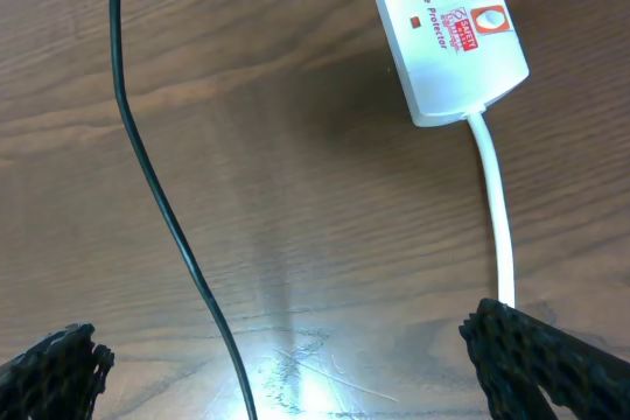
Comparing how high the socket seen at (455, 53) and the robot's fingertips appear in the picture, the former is higher.
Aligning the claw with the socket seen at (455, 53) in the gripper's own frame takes 0.11m to the right and 0.06m up.
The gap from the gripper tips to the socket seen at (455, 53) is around 0.20m.
